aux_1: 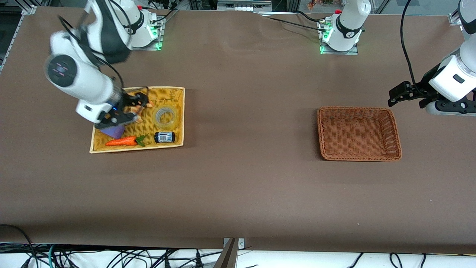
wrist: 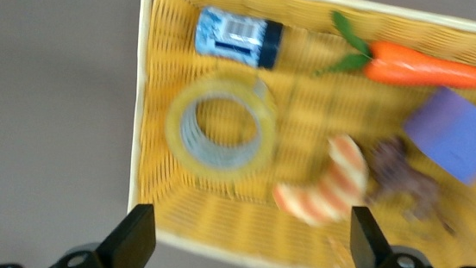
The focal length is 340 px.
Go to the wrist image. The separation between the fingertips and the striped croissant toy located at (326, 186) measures 21.2 cm.
